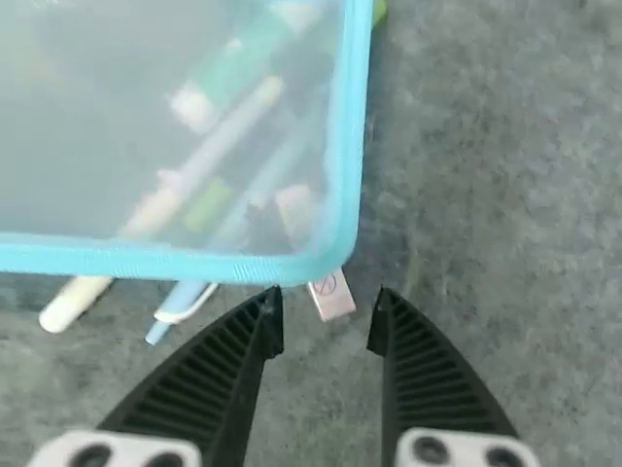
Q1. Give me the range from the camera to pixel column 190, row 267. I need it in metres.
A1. 0.144

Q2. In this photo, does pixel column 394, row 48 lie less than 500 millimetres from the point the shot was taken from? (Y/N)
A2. Y.

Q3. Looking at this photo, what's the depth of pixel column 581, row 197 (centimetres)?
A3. 22.3

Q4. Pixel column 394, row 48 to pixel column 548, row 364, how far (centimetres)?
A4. 17.0

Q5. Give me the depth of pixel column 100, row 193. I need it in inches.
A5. 7.4

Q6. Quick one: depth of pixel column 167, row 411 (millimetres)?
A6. 83

